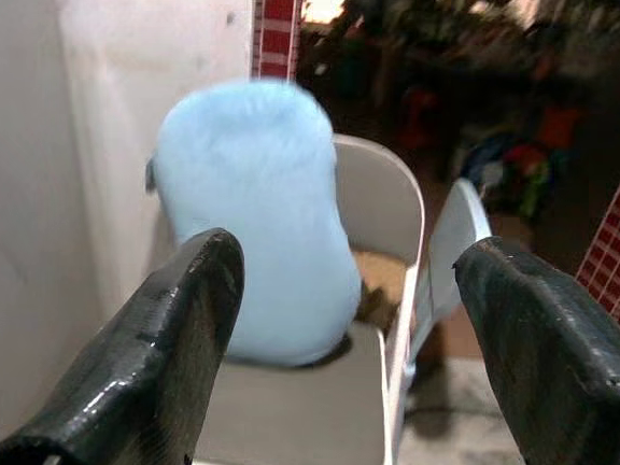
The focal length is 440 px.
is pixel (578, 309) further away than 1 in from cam yes
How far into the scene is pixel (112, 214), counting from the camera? Depth: 84.7 cm.
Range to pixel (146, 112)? 75.7 cm.
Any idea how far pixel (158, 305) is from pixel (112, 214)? roughly 86.1 cm
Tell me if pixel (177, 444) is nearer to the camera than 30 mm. no
